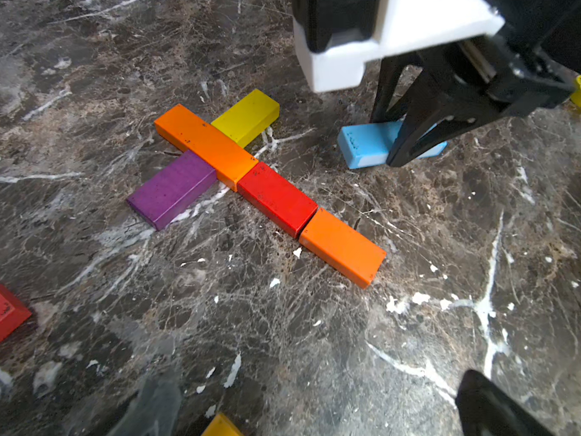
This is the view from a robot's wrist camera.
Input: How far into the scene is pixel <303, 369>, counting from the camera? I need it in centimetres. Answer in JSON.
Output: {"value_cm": 18.4}
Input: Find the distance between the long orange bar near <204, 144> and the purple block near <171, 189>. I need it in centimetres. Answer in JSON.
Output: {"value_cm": 4.7}
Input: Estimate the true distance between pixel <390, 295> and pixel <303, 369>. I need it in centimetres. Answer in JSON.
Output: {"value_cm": 8.2}
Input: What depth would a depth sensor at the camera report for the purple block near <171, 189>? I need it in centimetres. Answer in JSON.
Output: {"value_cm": 21.9}
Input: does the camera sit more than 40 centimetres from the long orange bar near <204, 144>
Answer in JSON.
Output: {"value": false}
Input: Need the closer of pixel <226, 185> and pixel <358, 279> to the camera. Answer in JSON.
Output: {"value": "pixel <358, 279>"}
